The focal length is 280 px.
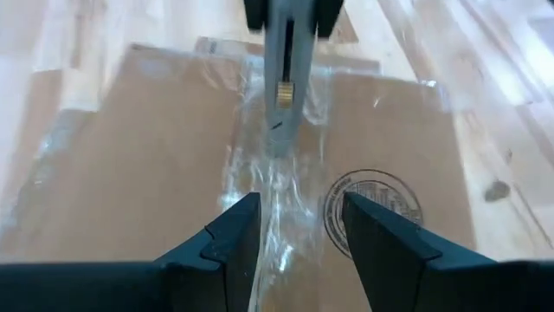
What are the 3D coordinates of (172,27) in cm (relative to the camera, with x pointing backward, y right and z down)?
(-32.3, -12.4, -15.2)

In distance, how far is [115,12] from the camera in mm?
329

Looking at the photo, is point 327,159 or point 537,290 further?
point 327,159

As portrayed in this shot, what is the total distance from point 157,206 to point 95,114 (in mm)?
122

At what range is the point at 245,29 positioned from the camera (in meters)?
0.327

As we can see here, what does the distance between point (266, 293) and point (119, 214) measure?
0.428 feet

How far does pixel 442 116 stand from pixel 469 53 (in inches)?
4.15

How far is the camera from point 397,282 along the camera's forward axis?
0.068 m

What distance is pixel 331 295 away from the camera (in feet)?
0.665

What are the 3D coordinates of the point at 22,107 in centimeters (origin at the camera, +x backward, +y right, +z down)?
(-27.0, -25.0, -5.0)

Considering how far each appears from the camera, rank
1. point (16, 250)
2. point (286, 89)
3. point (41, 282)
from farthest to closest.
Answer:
1. point (16, 250)
2. point (286, 89)
3. point (41, 282)

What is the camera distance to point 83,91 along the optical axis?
0.280 metres

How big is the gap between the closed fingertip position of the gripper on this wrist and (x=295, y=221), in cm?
12.0

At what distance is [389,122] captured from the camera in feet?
0.903

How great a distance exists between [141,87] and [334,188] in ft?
0.703

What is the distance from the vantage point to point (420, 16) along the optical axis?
34.9 centimetres

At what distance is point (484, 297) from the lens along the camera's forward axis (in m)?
0.043

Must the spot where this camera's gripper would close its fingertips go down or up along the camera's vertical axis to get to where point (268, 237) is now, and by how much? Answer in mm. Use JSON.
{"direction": "down", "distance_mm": 43}

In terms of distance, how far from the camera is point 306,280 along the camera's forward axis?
207 mm

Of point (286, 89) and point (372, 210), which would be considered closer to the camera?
point (372, 210)

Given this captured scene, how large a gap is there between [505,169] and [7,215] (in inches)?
17.32

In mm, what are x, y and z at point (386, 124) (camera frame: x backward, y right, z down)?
(-274, 105, -33)

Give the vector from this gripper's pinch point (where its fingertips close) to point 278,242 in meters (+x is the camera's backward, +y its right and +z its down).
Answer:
(-0.108, -0.011, 0.046)

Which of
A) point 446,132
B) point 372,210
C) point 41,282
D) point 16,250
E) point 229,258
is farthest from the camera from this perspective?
point 446,132

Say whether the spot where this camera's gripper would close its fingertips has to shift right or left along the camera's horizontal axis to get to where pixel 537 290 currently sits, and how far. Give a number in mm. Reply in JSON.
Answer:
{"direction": "right", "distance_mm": 23}

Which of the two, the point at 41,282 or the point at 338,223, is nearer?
the point at 41,282

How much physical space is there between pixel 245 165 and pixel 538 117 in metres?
0.309
